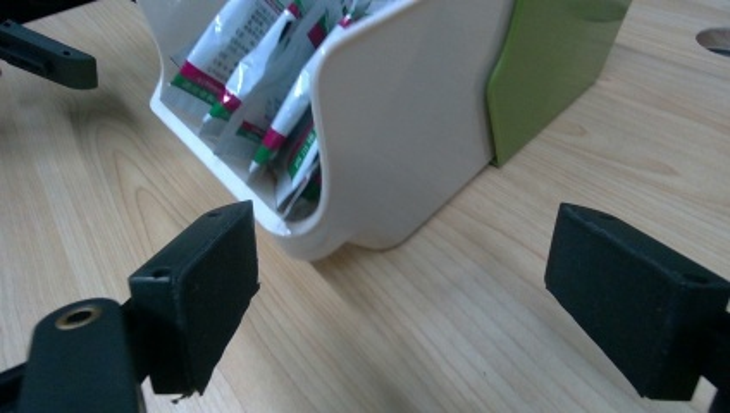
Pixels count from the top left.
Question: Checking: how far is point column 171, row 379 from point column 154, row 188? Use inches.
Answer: Roughly 7.5 in

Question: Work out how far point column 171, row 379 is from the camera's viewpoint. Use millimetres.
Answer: Roughly 65 mm

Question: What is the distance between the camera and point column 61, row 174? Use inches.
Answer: Roughly 9.5 in

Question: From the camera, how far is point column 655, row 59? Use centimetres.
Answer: Roughly 27.0 cm

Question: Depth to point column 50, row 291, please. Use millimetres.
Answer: Roughly 183 mm

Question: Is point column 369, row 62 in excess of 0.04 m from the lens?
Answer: Yes

